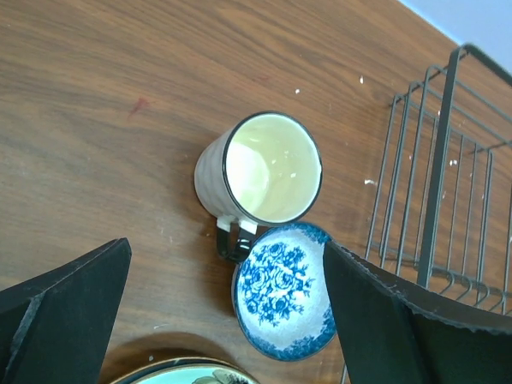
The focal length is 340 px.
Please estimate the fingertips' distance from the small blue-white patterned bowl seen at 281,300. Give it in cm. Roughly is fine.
about 20 centimeters
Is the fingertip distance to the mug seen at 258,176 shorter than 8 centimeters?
nope
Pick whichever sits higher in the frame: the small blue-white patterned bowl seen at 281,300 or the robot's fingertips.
the robot's fingertips
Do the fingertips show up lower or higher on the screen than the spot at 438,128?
lower
